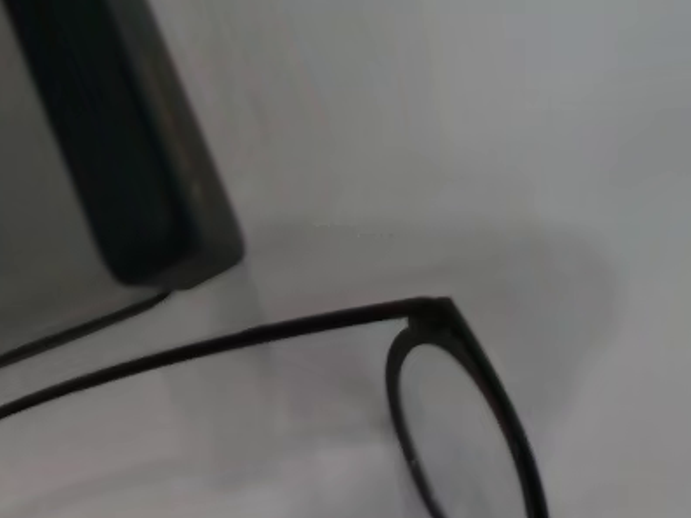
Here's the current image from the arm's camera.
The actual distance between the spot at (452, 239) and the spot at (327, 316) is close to four centimetres.
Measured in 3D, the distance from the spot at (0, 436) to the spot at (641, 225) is eighteen centimetres.
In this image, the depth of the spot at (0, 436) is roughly twenty-four centimetres.
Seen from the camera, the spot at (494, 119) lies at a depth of twenty-nine centimetres.
